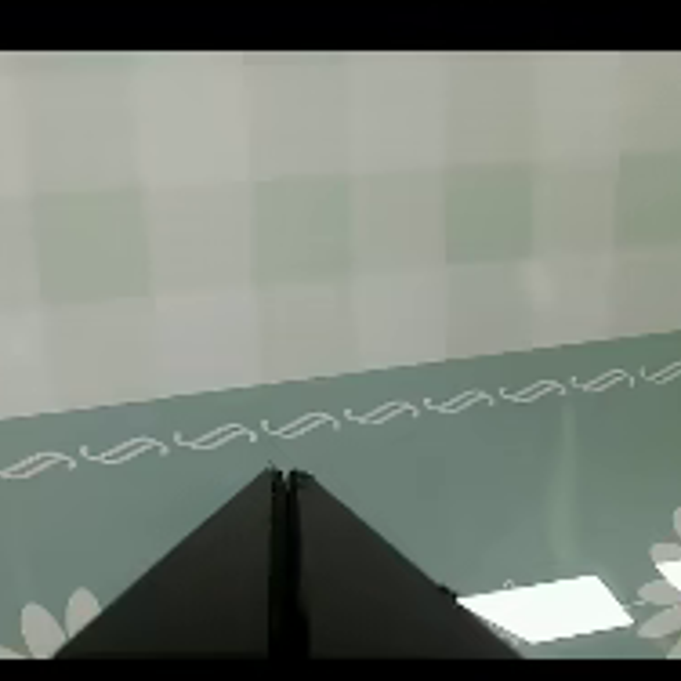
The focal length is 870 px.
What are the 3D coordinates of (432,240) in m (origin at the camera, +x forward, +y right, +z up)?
(0.347, 0.036, 0.039)

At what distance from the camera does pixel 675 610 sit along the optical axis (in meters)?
0.428

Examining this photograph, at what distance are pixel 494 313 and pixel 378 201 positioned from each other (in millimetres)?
70

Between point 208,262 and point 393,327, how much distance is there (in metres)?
0.079

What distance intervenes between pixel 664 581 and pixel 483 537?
0.105m

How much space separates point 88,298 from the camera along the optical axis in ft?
1.005

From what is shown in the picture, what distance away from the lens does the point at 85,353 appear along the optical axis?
0.310m

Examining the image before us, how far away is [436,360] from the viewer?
358mm

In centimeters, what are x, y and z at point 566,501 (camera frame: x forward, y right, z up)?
(39.4, 10.2, -7.3)

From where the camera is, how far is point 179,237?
0.313 m

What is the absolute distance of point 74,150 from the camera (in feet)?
0.967

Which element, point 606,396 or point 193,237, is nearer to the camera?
point 193,237

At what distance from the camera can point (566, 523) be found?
39.7cm

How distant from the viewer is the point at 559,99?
35.2cm

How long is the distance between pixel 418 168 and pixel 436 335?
0.067 m

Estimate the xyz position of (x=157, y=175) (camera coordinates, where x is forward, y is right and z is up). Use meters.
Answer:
(0.306, -0.064, 0.058)

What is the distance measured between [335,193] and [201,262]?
5.7 cm

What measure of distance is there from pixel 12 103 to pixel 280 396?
0.142 metres

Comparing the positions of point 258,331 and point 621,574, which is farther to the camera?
point 621,574

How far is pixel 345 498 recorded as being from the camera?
1.168 ft
